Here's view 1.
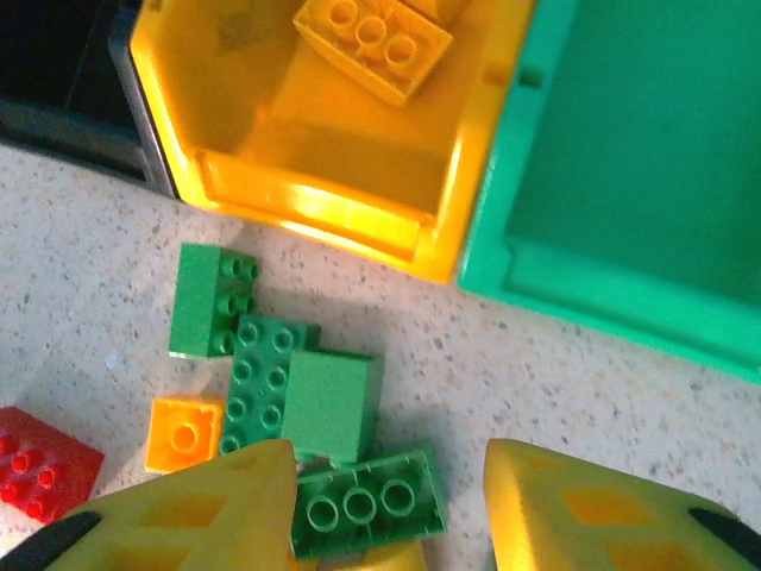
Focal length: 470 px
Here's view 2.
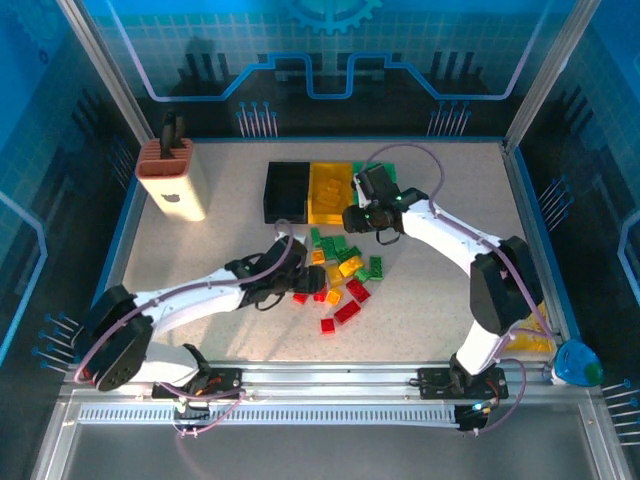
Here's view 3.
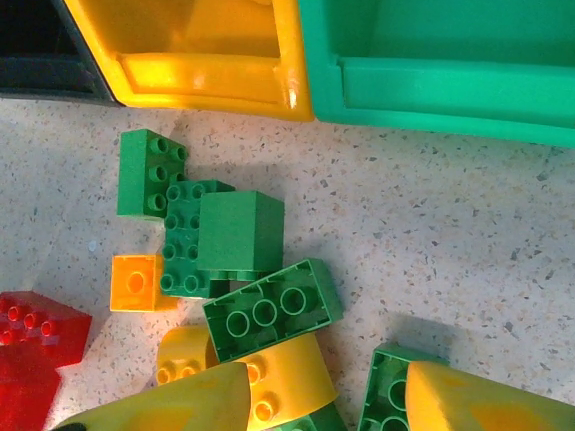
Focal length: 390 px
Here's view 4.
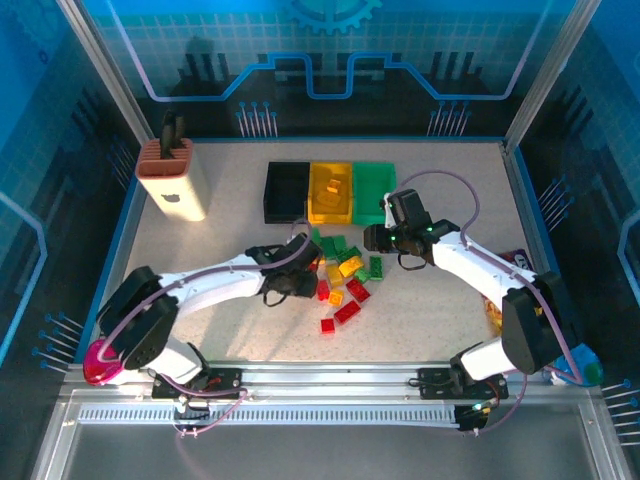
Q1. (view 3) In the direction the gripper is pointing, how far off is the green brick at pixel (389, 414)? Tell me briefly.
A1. Around 0.048 metres forward.

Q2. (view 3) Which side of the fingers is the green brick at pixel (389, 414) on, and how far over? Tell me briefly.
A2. 0.028 metres right.

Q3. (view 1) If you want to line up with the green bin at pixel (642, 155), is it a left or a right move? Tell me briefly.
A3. The answer is right.

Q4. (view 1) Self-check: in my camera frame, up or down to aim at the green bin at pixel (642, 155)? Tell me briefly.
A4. Up, in the image.

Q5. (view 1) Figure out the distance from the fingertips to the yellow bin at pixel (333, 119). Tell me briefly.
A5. Roughly 0.171 metres.

